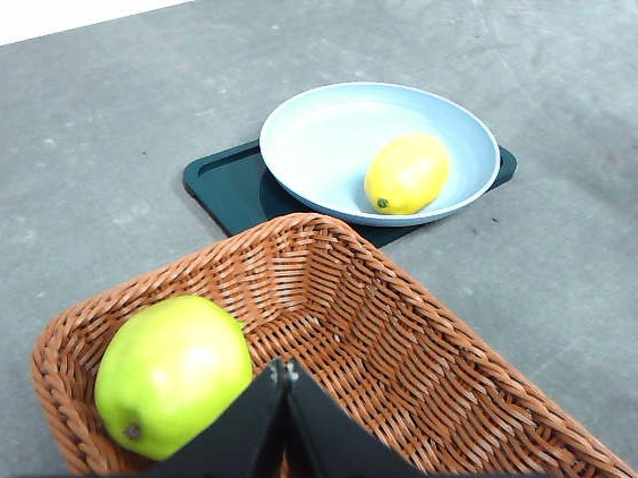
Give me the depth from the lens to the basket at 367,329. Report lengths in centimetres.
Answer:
31.1 cm.
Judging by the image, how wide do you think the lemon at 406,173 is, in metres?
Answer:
Roughly 0.074 m.
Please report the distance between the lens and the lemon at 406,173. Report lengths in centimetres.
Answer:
Approximately 38.7 cm.
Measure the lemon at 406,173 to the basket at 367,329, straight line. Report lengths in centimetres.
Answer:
The distance is about 13.9 cm.
